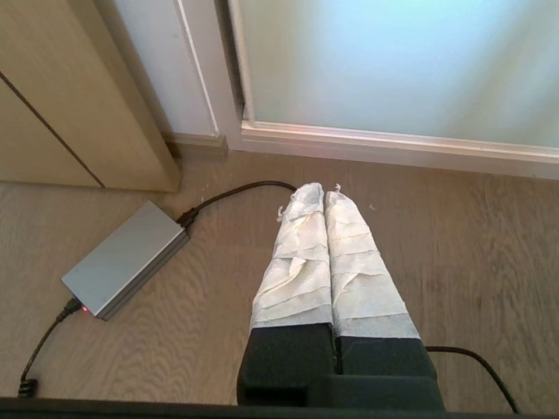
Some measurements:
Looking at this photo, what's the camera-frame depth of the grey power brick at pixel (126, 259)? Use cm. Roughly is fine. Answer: 71 centimetres
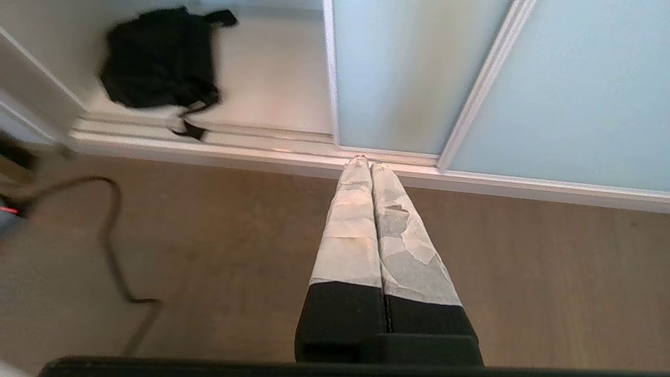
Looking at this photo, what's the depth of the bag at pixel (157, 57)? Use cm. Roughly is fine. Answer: 99 centimetres
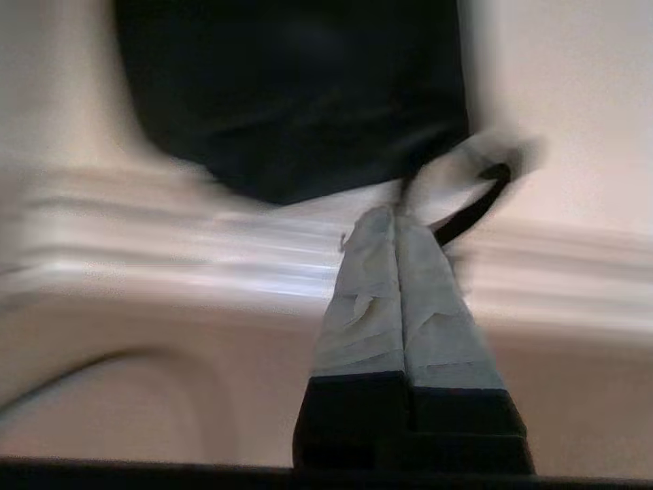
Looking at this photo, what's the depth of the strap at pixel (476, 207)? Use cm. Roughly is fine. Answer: 45 centimetres
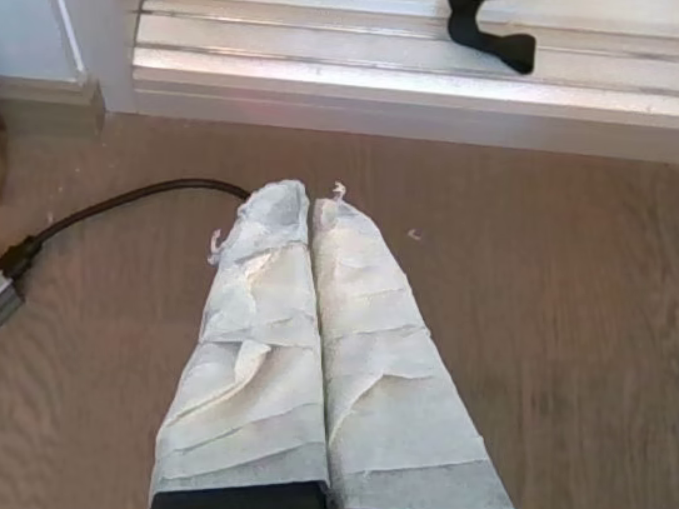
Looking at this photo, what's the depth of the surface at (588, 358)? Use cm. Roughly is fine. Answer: 79 centimetres
